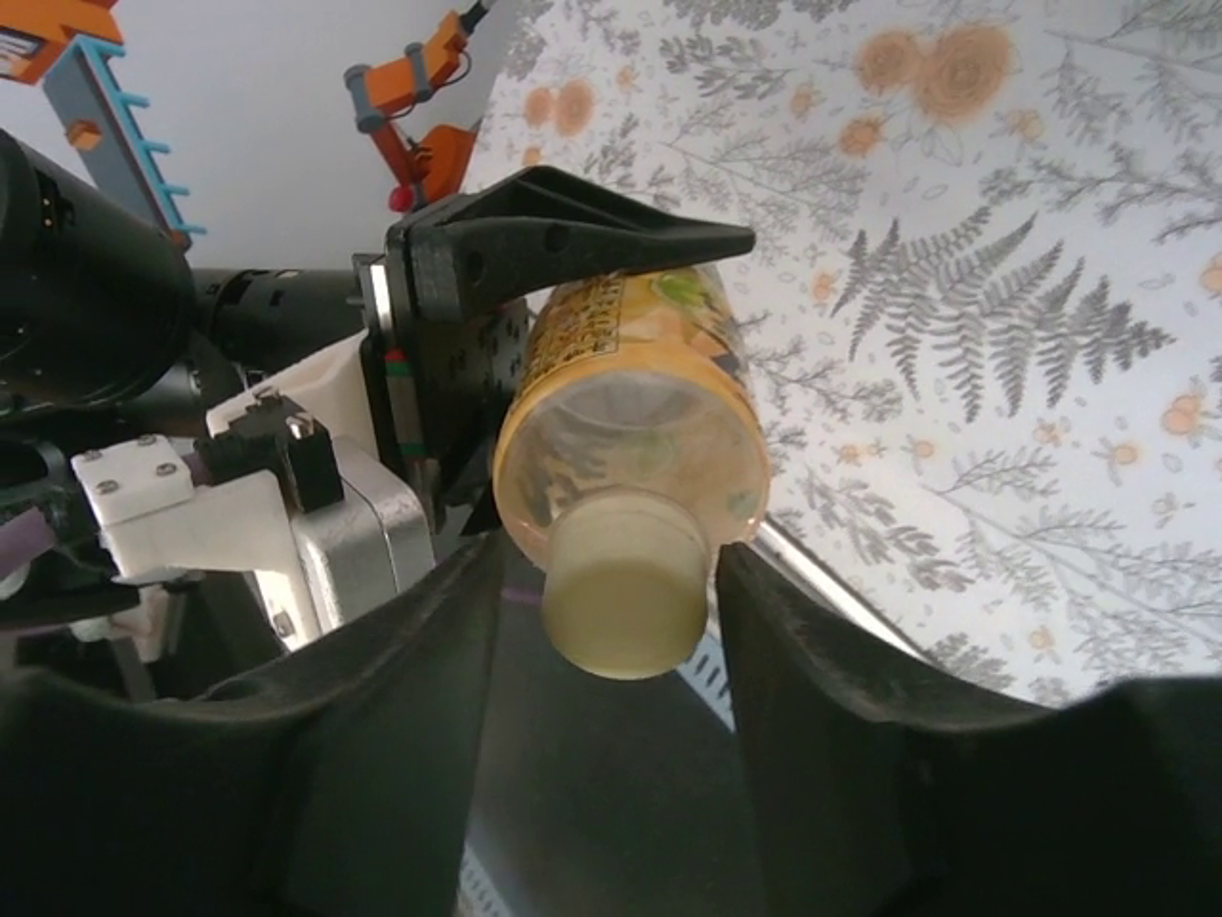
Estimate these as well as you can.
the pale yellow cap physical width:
1.1 inches
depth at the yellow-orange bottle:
5.9 inches
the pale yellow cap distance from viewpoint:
5.2 inches
